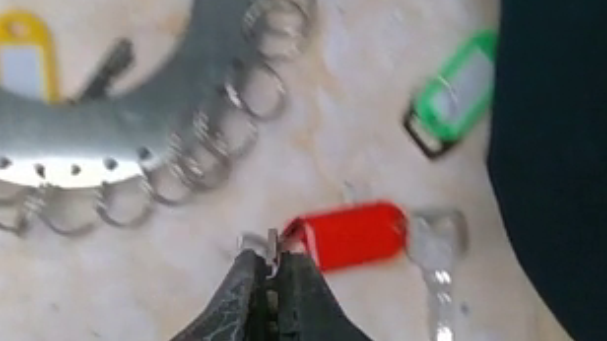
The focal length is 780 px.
**Question:** Would you mind estimating how wide the red-tagged key at (367, 233) is?
A) 0.010 meters
B) 0.021 meters
**Answer:** B

**Question:** i need the depth for the red-tagged key at (367, 233)
A) 0.136 meters
B) 0.283 meters
C) 0.586 meters
D) 1.215 meters
**Answer:** B

**Question:** What is the true length of the red-tagged key at (367, 233), not its size in pixels?
A) 0.044 meters
B) 0.110 meters
C) 0.070 meters
**Answer:** A

**Question:** What's the camera depth reading for the green-tagged key at (454, 97)?
A) 0.155 meters
B) 0.292 meters
**Answer:** B

